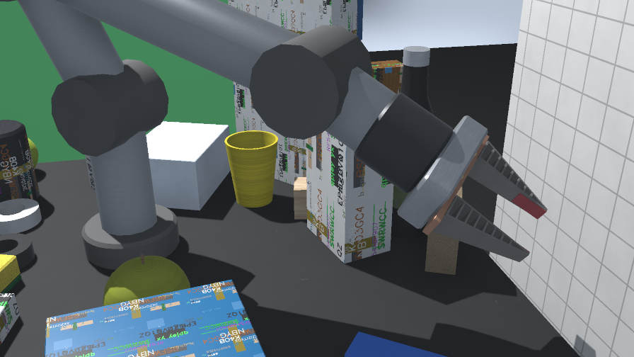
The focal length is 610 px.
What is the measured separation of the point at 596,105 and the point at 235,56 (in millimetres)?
605

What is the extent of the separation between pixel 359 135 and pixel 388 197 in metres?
0.189

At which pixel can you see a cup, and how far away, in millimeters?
(252, 166), 801 millimeters

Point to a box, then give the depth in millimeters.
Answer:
[347, 200], 671 millimeters

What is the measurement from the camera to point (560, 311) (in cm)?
104.3

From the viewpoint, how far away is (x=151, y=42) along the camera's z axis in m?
0.584

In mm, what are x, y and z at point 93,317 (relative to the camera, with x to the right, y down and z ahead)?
(-185, 115, 499)

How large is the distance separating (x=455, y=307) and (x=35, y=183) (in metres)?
0.596

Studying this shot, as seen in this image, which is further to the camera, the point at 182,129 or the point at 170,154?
the point at 182,129

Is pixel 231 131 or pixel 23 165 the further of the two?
pixel 231 131

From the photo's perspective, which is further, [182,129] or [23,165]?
[182,129]

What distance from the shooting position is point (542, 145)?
1.048 meters

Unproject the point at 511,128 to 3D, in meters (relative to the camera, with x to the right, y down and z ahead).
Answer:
(0.368, -0.094, 1.142)

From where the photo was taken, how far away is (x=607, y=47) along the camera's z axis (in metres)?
0.864

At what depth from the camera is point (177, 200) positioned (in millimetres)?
827

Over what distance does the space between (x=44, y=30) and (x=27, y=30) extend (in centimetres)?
63.0

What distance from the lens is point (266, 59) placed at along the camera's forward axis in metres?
0.514

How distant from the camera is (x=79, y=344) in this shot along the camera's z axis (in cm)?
46.9

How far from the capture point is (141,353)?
459 millimetres
